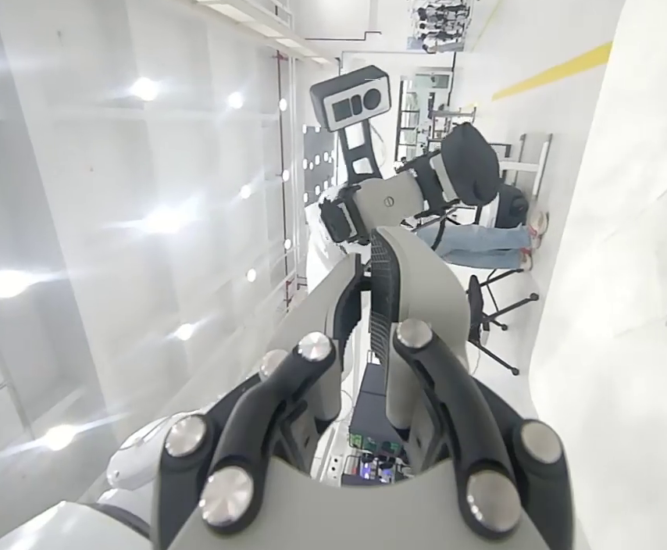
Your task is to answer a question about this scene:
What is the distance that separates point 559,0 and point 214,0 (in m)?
4.501

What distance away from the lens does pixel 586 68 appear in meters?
1.872

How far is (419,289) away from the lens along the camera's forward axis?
9.8cm

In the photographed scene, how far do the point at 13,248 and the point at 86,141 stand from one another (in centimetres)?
129.1

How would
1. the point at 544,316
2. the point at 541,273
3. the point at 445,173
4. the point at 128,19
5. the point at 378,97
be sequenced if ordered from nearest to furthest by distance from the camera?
the point at 445,173 < the point at 378,97 < the point at 544,316 < the point at 541,273 < the point at 128,19

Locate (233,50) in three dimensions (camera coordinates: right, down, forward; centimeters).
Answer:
(-161.2, -373.0, 563.4)

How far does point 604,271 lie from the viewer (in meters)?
0.363

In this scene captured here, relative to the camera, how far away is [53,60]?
3667mm

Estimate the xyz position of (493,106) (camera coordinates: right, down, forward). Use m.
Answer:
(2.104, -2.213, 4.207)

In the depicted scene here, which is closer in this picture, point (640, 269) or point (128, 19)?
point (640, 269)

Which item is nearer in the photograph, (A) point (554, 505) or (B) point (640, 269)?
(A) point (554, 505)

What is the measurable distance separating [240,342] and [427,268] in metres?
6.679

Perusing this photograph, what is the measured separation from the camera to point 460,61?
6.123 meters

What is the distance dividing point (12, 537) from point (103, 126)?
4.712 meters

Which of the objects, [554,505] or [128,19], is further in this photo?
[128,19]

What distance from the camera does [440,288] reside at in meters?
0.097

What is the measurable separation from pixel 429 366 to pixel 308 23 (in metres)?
8.270

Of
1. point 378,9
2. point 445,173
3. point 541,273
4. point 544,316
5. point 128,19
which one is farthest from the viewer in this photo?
point 378,9

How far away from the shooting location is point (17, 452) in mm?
4029

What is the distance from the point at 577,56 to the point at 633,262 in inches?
99.94

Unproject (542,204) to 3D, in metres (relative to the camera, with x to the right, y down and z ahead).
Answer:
(1.526, -0.520, 2.356)

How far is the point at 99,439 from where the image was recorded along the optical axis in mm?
4725

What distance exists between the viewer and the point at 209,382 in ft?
19.490
